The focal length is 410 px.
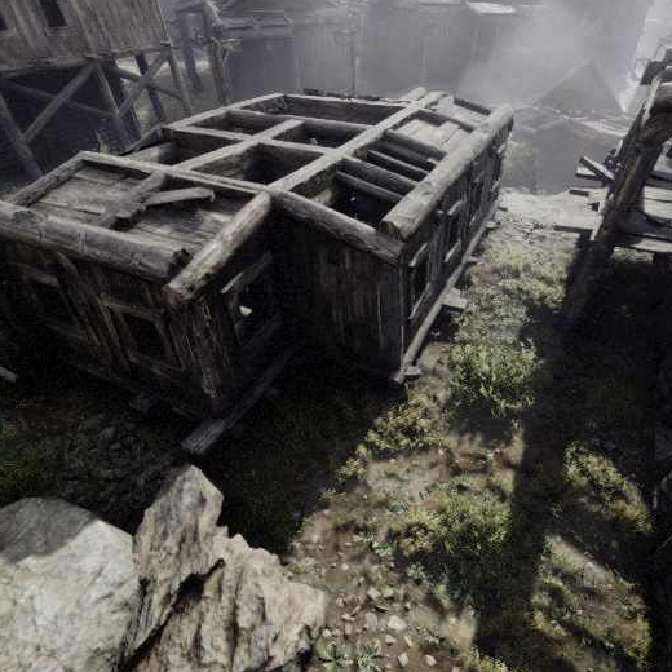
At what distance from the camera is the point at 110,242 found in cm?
619

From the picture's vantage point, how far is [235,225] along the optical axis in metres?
6.58

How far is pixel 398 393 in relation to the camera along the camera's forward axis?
8146 millimetres

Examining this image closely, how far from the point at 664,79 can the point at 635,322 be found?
5035 mm

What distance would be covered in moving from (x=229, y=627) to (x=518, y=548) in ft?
13.4

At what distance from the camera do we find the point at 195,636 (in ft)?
14.6

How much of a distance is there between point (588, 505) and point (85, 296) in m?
8.97

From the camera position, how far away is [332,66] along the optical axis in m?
31.6

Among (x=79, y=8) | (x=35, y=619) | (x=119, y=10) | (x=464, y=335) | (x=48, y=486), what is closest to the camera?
(x=35, y=619)

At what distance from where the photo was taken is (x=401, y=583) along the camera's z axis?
5684 mm

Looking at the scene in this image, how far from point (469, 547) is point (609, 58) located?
61713 millimetres

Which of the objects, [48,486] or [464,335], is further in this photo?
[464,335]

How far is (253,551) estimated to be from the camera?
5190mm

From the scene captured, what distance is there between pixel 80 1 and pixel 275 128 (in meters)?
14.9

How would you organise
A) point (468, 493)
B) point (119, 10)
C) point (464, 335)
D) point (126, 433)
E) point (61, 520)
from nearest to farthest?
point (61, 520) → point (468, 493) → point (126, 433) → point (464, 335) → point (119, 10)

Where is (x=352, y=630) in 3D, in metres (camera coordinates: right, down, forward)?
(0.23, 3.86, 5.31)

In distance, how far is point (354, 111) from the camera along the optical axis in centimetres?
1247

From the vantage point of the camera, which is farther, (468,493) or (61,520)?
(468,493)

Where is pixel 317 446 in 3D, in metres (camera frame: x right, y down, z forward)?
(-0.31, 2.03, 7.54)

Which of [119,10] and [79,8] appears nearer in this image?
[79,8]

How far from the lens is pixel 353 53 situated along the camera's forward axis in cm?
2599

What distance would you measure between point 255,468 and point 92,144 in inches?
864

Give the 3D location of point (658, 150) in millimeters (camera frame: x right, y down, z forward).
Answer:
(5426, -3102, 6608)
